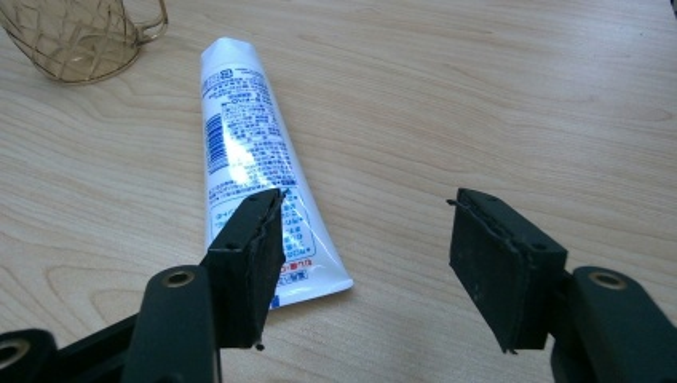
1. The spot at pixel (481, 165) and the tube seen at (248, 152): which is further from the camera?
the spot at pixel (481, 165)
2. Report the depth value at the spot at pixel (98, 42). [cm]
23 centimeters
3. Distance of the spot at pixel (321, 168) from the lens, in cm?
19 centimeters
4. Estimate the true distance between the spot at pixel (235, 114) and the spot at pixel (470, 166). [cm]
13 centimeters
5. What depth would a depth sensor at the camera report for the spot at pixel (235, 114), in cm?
17 centimeters
